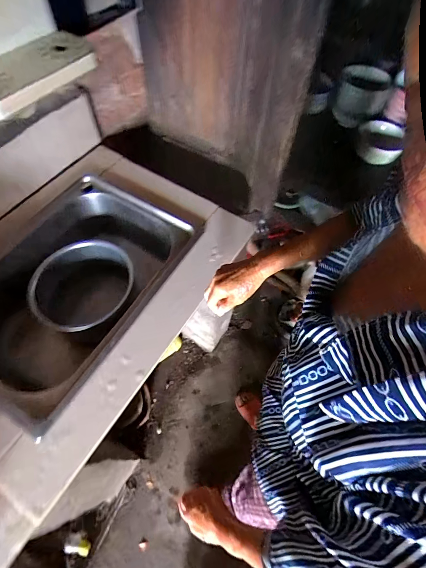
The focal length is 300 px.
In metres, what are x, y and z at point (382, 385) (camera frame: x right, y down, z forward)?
(0.087, 0.052, 0.157)

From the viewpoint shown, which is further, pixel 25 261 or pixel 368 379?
pixel 25 261

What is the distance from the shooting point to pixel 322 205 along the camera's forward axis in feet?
2.89

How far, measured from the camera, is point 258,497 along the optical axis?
0.53 metres

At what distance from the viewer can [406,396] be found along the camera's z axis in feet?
0.49

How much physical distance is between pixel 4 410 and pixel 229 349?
92.7cm

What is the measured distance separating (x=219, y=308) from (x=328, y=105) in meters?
0.81

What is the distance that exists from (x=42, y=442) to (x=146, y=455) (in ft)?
2.33

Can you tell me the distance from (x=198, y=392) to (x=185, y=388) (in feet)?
0.19

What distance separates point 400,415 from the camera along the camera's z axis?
0.15 m

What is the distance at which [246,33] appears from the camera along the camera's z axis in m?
0.65

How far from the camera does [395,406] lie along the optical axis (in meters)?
0.15

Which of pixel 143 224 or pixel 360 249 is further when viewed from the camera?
pixel 143 224

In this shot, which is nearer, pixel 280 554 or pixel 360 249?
pixel 360 249

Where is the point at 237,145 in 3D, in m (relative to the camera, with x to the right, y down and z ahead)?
(0.064, -0.357, 0.785)

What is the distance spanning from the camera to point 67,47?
421mm

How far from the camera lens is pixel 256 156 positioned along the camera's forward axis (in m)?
0.75

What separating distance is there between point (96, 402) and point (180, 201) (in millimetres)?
520

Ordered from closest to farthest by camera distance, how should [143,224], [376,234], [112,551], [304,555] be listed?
[376,234] → [304,555] → [143,224] → [112,551]

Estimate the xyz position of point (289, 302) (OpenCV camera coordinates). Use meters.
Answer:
(0.334, 0.080, 1.322)

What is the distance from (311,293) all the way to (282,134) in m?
0.42

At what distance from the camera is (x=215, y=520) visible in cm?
42.8

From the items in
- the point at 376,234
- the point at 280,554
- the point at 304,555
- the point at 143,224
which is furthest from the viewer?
the point at 143,224
